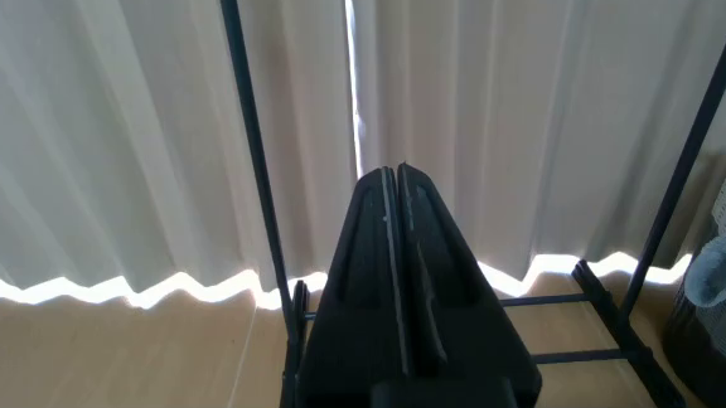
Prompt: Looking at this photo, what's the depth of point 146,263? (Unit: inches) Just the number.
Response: 44.9

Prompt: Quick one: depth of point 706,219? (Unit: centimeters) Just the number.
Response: 94.5

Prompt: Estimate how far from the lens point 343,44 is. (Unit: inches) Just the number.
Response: 30.6

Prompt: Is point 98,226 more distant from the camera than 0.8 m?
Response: yes

